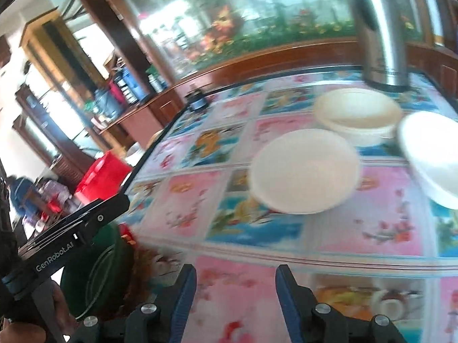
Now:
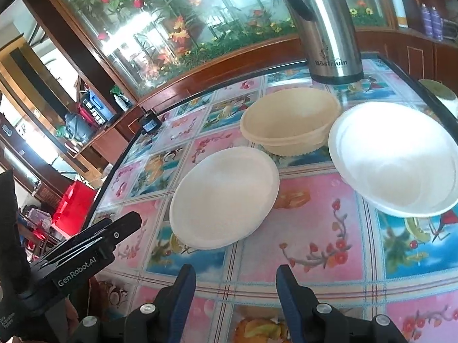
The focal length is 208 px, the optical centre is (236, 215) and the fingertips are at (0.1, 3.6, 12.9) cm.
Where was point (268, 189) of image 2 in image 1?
[352, 170]
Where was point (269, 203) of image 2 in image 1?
[351, 183]
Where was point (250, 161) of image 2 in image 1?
[334, 144]
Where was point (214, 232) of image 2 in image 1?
[298, 203]
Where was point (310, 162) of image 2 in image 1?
[374, 154]
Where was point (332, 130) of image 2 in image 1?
[399, 129]
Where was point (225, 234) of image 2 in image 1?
[307, 206]
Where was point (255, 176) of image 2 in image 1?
[339, 157]
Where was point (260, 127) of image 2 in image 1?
[337, 116]
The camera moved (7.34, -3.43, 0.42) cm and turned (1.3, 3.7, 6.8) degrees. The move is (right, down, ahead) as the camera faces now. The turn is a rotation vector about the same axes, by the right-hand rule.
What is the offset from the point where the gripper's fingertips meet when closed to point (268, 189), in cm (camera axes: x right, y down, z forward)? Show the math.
In image 1: (352, 170)
Lens distortion: too large to triangulate
Depth by eye ≈ 19.2 cm
Right of the camera ≈ 3.1 cm
Down from the camera ≈ -2.5 cm
Offset = (right, down, depth) − fingertips = (3.1, -2.5, 19.2) − (0.1, 3.6, 12.9) = (3.0, -6.1, 6.3) cm
If I closed now, would that point be between the fingertips? no
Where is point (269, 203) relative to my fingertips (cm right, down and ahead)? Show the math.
In image 1: (351, 183)
Lens distortion: too large to triangulate
Depth by eye ≈ 18.3 cm
Right of the camera = (x − centre x) × depth / focal length = (269 − 236) × 18.3 / 208 = 2.9 cm
Down from the camera = (y − centre y) × depth / focal length = (203 − 215) × 18.3 / 208 = -1.1 cm
Offset = (right, down, depth) − fingertips = (2.9, -1.1, 18.3) − (0.1, 3.6, 12.9) = (2.8, -4.7, 5.4) cm
If I closed now, would that point be between the fingertips? no
